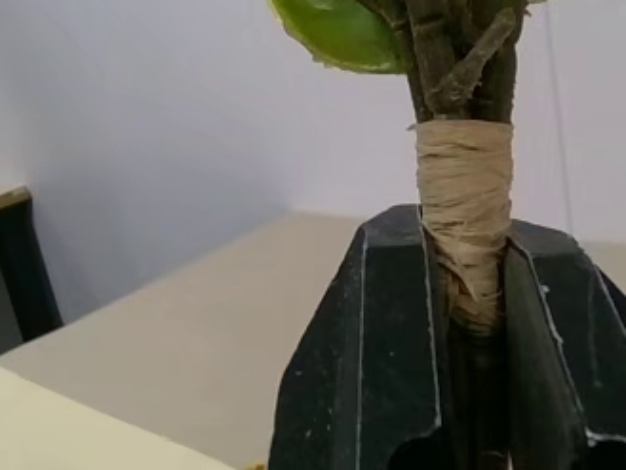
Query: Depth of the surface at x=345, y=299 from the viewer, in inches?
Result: 3 inches.
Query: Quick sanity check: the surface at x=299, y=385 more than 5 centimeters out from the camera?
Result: Yes.
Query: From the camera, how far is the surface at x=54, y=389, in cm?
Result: 66 centimeters.
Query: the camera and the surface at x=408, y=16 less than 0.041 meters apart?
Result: No.
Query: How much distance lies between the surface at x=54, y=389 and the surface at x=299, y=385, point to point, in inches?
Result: 25 inches.
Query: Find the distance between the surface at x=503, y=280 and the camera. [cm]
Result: 8 centimeters.
